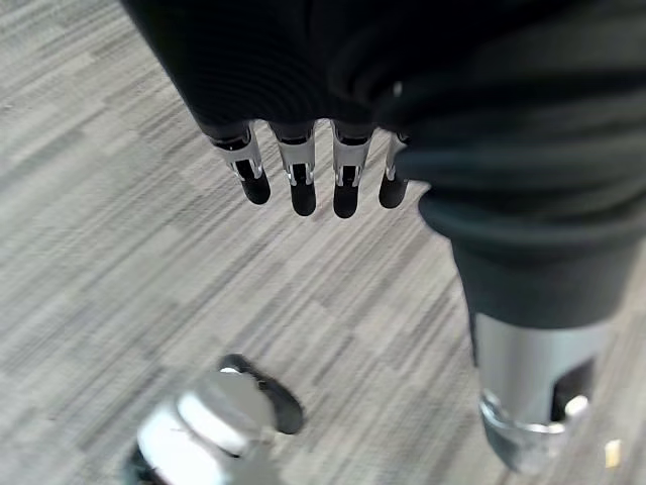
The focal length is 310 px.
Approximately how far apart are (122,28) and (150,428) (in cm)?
77.8

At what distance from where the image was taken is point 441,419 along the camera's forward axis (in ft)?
1.941

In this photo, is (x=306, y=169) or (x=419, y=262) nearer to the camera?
(x=306, y=169)

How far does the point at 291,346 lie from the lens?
1.882 feet

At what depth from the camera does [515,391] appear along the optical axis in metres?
0.073

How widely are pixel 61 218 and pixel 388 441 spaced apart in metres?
0.697

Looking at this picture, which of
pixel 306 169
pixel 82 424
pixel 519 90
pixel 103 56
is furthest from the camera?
pixel 103 56

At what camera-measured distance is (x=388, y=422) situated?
0.575 metres

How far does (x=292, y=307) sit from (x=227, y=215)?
0.214 m

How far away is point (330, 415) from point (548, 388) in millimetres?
552

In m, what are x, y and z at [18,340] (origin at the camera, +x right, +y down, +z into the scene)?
(-0.499, 0.126, 0.506)

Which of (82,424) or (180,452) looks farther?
(82,424)

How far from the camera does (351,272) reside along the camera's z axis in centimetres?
62.2

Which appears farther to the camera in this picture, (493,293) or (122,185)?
(122,185)

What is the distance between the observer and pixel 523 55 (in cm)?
4.4

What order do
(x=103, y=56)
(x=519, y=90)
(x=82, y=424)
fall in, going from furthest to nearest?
(x=103, y=56), (x=82, y=424), (x=519, y=90)

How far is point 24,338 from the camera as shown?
0.508 metres

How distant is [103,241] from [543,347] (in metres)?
0.663

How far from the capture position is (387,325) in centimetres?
61.1

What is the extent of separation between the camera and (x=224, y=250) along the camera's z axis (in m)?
0.589

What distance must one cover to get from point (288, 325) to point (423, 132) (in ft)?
1.795

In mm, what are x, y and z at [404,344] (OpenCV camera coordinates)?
(144, 160, 609)

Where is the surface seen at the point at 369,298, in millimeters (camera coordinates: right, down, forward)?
(79, 73, 617)
